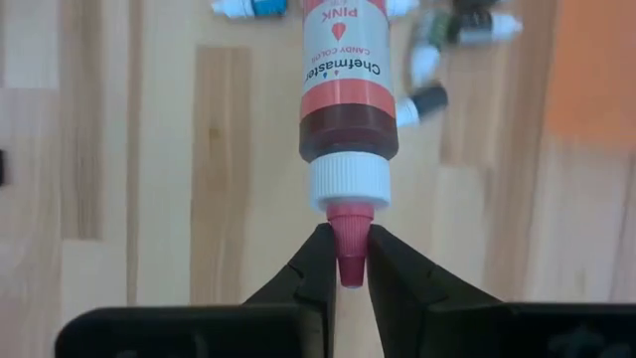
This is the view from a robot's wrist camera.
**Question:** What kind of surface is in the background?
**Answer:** It is a light wooden surface with darker brown strips.

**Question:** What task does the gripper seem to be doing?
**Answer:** Picking up or moving a bottle

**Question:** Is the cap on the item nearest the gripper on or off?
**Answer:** The cap is on, so it looks closed.

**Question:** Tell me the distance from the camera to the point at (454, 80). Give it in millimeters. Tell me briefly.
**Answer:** About 234 mm from the camera.

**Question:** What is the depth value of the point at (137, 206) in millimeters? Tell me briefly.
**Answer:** 224 mm from the camera.

